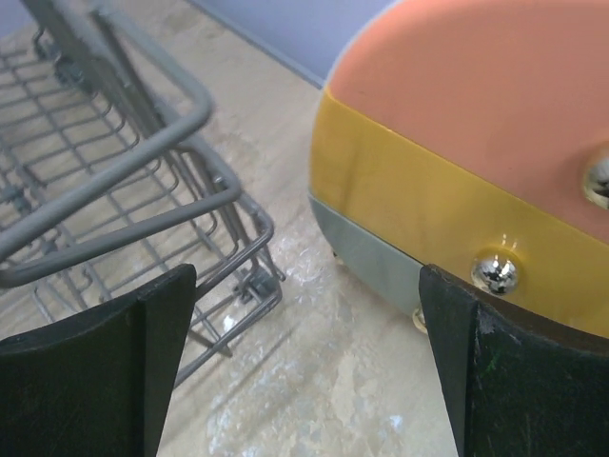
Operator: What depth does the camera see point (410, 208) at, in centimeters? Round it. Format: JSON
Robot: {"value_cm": 19}
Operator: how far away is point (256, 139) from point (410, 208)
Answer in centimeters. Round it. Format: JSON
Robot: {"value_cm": 25}
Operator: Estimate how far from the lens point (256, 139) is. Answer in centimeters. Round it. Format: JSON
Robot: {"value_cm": 39}
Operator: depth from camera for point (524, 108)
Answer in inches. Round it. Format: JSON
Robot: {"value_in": 5}
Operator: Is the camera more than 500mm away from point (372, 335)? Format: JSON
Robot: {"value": false}
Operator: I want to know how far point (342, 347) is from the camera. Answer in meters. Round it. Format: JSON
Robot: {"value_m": 0.30}
